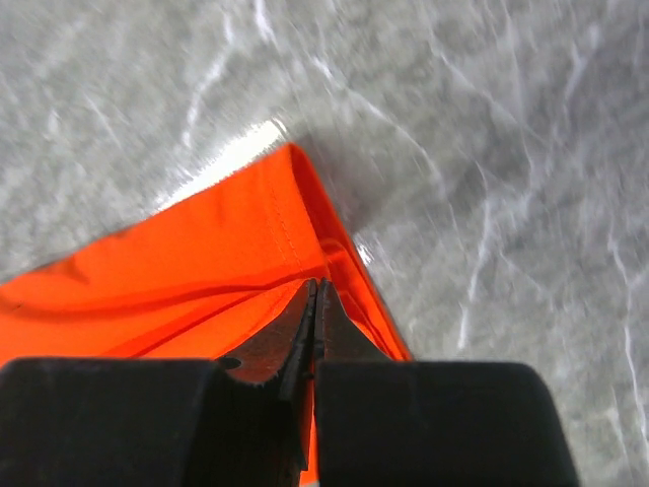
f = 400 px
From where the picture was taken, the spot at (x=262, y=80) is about 7.0 inches away.
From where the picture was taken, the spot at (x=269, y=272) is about 8.1 inches away.
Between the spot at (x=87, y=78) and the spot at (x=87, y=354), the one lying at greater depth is the spot at (x=87, y=354).
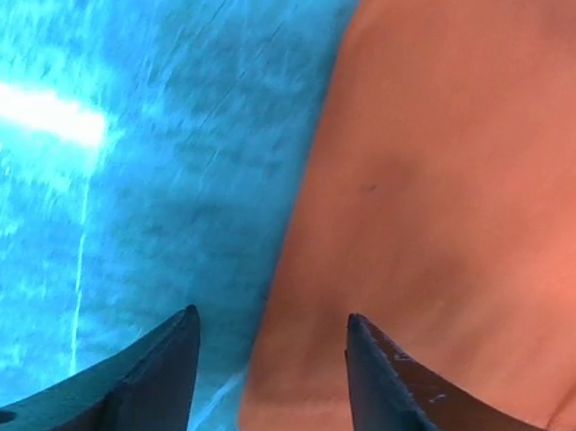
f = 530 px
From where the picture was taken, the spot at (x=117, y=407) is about 3.2 inches away.
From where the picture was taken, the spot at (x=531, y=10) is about 5.0 inches away.
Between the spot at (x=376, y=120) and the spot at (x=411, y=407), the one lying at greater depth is the spot at (x=376, y=120).
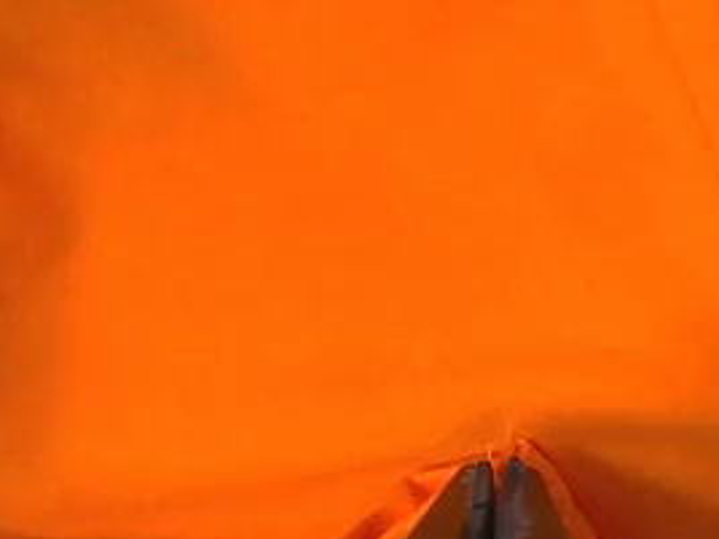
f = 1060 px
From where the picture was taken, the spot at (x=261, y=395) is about 6.4 inches away.
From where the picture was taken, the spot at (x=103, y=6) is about 6.4 inches away.
